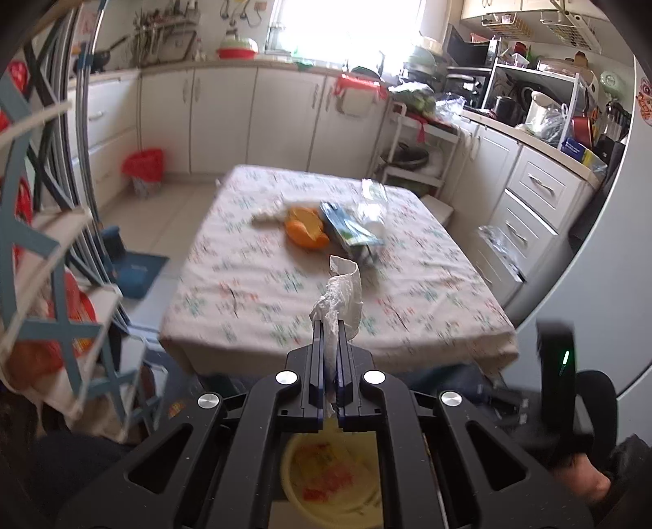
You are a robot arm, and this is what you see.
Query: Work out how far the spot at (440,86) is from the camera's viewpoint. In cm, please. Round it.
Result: 137 cm
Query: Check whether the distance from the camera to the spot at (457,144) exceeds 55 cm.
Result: yep
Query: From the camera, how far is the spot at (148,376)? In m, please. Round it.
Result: 0.48 m
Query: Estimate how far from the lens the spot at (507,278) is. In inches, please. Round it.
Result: 30 in
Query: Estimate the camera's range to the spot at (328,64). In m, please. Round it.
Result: 1.36 m
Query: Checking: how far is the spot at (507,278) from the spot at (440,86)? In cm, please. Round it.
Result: 152 cm
